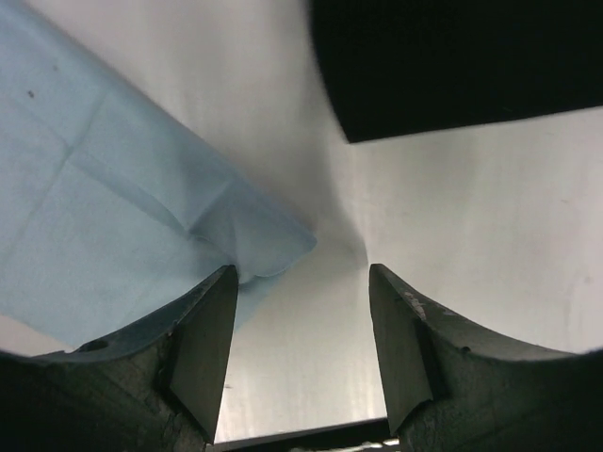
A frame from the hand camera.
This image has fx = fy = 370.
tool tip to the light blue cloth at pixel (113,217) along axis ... 1.0 centimetres
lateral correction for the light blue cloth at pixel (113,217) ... left
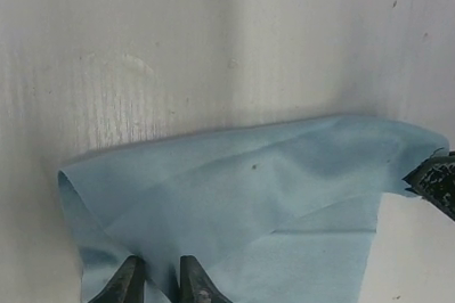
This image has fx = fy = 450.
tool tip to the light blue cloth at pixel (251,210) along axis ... 2.4 centimetres
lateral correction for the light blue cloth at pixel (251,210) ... right
